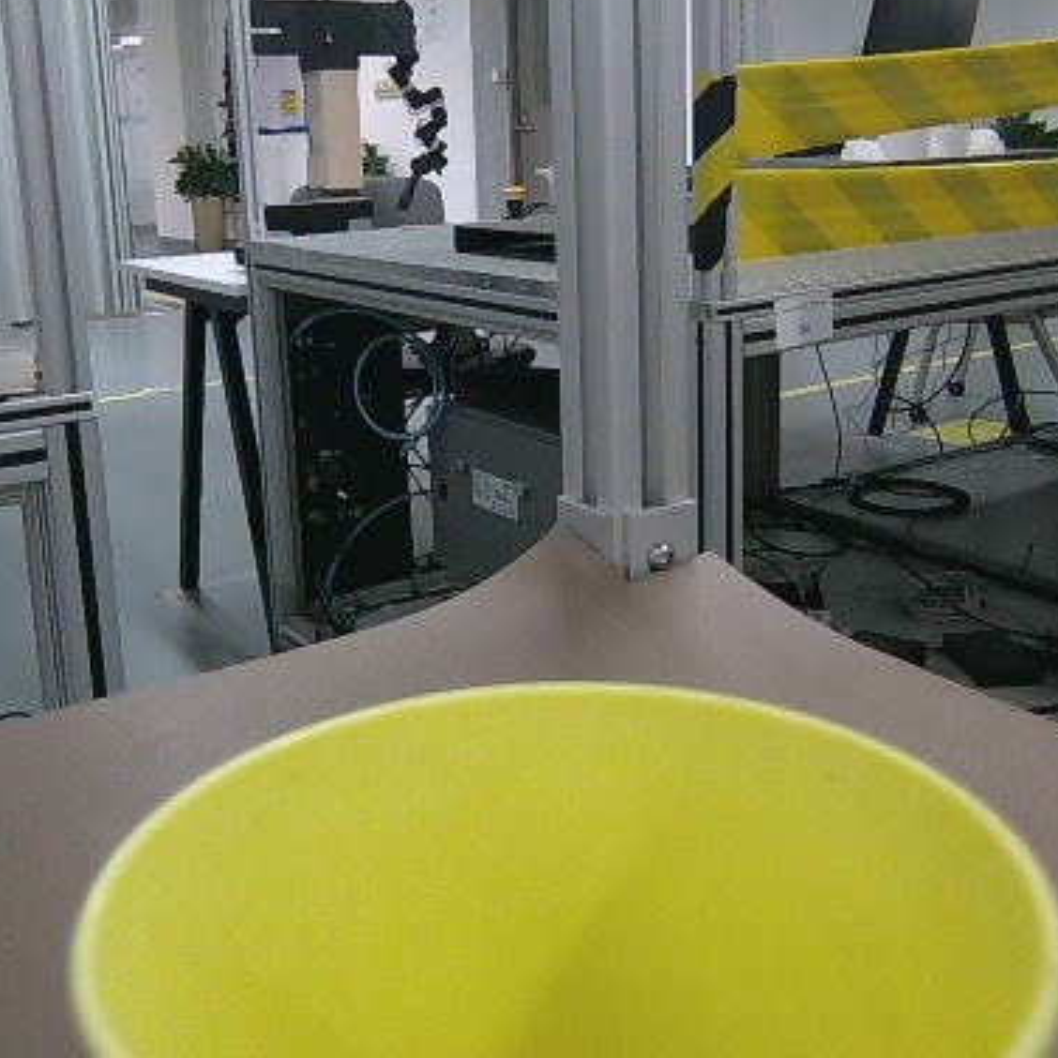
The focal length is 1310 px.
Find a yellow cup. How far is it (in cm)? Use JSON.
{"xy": [752, 873], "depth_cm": 17.4}
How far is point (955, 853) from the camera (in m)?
0.15
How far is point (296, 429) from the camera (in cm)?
243.5
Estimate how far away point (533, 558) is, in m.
0.42
